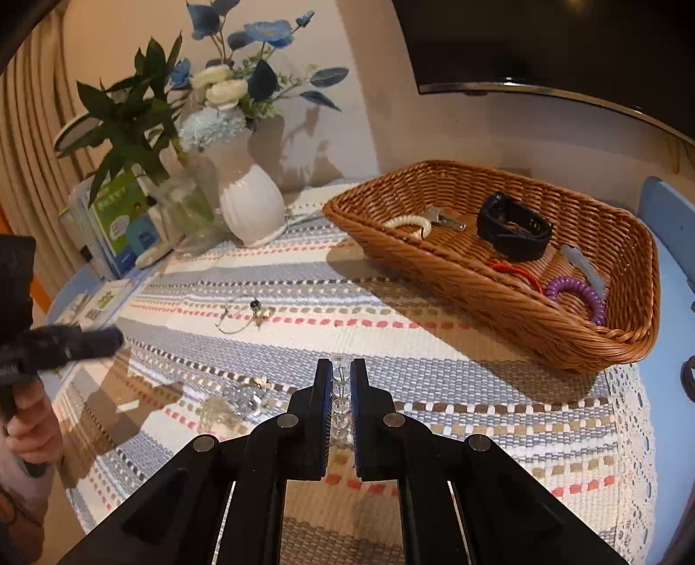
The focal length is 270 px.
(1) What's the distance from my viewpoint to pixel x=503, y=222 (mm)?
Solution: approximately 221 millimetres
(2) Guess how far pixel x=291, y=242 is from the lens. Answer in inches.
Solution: approximately 14.7 inches
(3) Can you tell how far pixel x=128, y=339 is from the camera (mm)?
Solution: approximately 292 millimetres
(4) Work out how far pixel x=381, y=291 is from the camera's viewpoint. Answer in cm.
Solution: approximately 24.4 centimetres
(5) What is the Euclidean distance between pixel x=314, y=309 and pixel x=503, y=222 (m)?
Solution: approximately 0.196 metres
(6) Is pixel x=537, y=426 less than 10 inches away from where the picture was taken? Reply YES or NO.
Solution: YES
